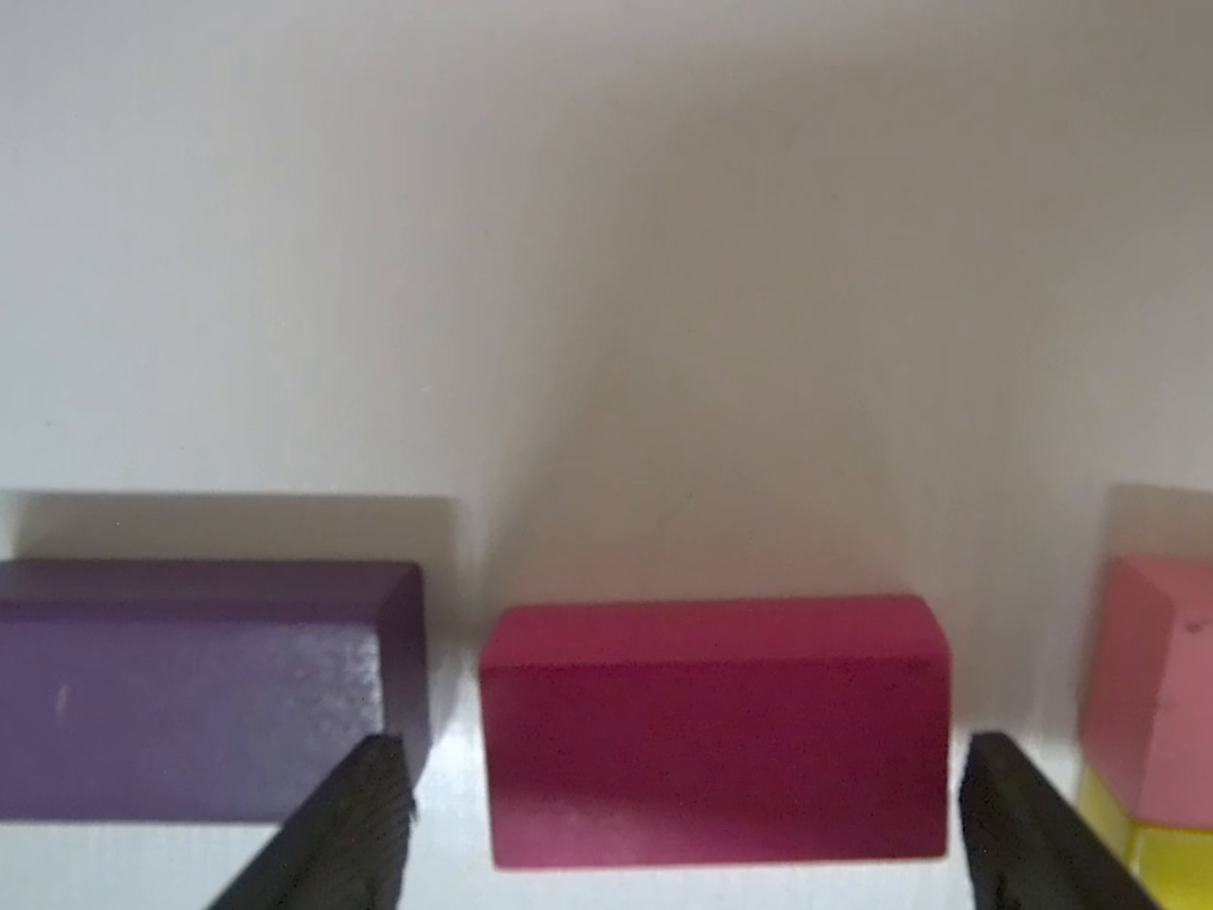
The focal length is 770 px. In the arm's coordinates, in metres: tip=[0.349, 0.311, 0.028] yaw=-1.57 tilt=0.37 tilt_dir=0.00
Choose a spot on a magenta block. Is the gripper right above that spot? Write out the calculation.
Magenta block: at (714, 688)
Where the gripper would land: (672, 796)
Offset right in the picture ~ 0.005 m
Offset up in the picture ~ 0.013 m
Picture right, in the arm's axes = (cos(yaw), sin(yaw)) = (cos(-1.57), sin(-1.57)) = (0.001, -1.000)
Picture up, in the arm's axes = (-sin(yaw), cos(yaw)) = (1.000, 0.001)
Move = offset right * picture right + offset up * picture up = 0.005 * (0.001, -1.000) + 0.013 * (1.000, 0.001) = (0.013, -0.005) m
New position = tip + move = (0.349, 0.311) + (0.013, -0.005) = (0.362, 0.306) m
Distance to move = sqrt(0.013**2 + (-0.005)**2) = 0.014 m
Lined up (within 0.02 m)? 0.014 < 0.02, so yes
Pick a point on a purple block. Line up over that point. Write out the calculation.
Purple block: at (164, 698)
Where the gripper would land: (672, 796)
Offset right in the picture ~ -0.065 m
Offset up in the picture ~ 0.009 m
Picture right, in the arm's axes = (cos(yaw), sin(yaw)) = (cos(-1.57), sin(-1.57)) = (0.001, -1.000)
Picture up, in the arm's axes = (-sin(yaw), cos(yaw)) = (1.000, 0.001)
Move = offset right * picture right + offset up * picture up = -0.065 * (0.001, -1.000) + 0.009 * (1.000, 0.001) = (0.009, 0.065) m
New position = tip + move = (0.349, 0.311) + (0.009, 0.065) = (0.358, 0.376) m
Distance to move = sqrt(0.009**2 + 0.065**2) = 0.066 m
Already lined up (within 0.02 m)? 0.066 >= 0.02, so no
